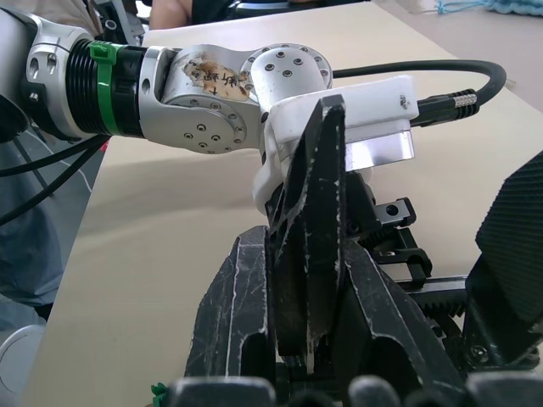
(1) Say the depth of point (289, 49). Tell me briefly.
Solution: Around 204 mm.
(2) How far back from the lens is point (217, 324)? Tell me briefly.
Solution: 60 mm or so.
(3) Tell me the depth offset from point (289, 351) to point (193, 135). Tell me briefly.
Solution: 130 mm farther.
(4) Depth estimate for point (176, 363), please. Answer in a sentence.
Solution: It's roughly 168 mm from the lens.
